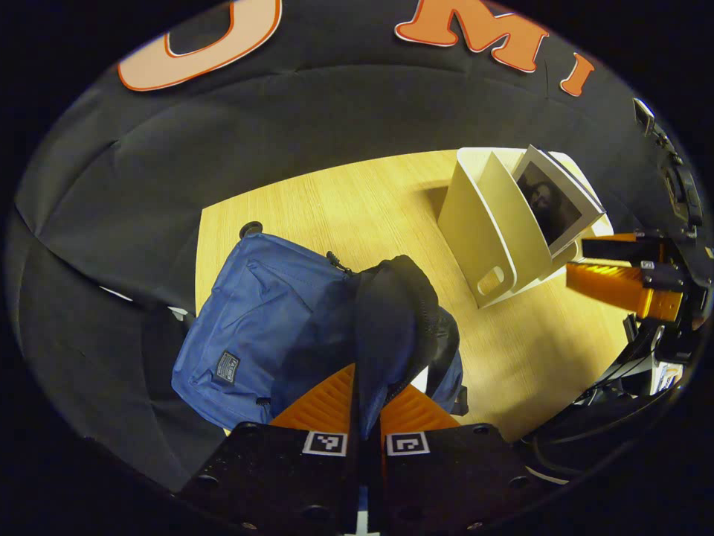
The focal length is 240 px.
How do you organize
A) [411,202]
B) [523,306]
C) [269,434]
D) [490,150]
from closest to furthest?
[269,434]
[490,150]
[523,306]
[411,202]

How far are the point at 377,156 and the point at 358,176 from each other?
9.0cm

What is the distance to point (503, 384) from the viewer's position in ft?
1.019

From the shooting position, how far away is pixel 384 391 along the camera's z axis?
0.323 feet

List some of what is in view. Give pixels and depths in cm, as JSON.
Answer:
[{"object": "wooden table", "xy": [359, 201], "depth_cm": 50.2}, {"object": "schoolbag", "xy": [262, 327], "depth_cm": 29.1}]

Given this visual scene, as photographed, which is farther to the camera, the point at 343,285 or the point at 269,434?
the point at 343,285

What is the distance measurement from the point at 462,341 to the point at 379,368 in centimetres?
30.7

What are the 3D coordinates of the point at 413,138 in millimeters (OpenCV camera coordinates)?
(142, -373, 508)

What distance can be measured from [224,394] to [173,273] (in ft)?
1.696

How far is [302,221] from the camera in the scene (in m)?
0.484

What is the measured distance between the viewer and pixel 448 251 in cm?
43.7

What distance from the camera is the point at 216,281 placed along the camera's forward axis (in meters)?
0.298

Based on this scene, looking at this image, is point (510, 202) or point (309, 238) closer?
point (510, 202)

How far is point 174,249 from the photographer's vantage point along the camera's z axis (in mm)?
515

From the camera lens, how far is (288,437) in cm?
6.1

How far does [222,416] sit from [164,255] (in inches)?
20.71

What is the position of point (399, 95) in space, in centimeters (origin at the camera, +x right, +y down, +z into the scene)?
(8.6, -40.3, 36.3)

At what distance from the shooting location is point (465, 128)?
479mm
